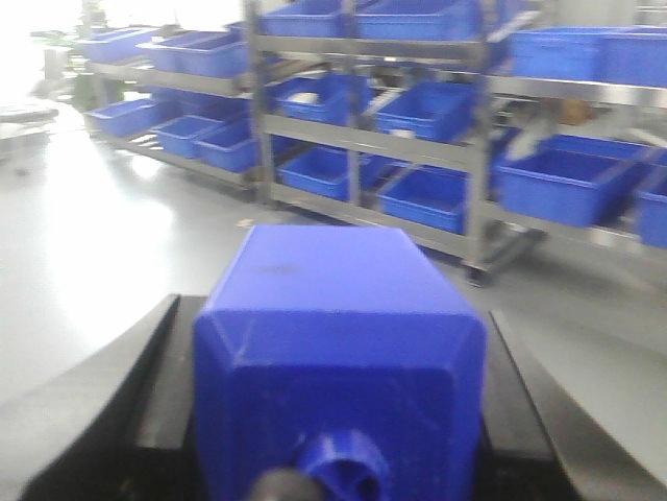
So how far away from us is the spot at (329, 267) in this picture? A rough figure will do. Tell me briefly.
The depth of the spot at (329, 267) is 95 millimeters.
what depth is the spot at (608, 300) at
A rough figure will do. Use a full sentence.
The spot at (608, 300) appears at a camera distance of 2048 millimeters.
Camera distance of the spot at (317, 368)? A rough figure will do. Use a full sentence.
Along the camera's viewing axis, the spot at (317, 368) is 71 millimeters out.
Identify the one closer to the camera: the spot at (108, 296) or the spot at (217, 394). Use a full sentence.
In the depth comparison of the spot at (108, 296) and the spot at (217, 394), the closer one is the spot at (217, 394).
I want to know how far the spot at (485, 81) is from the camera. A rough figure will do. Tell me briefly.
The spot at (485, 81) is at a depth of 1882 millimeters.
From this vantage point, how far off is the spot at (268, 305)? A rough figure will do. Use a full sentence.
From the viewpoint of this photo, the spot at (268, 305) is 79 millimeters away.
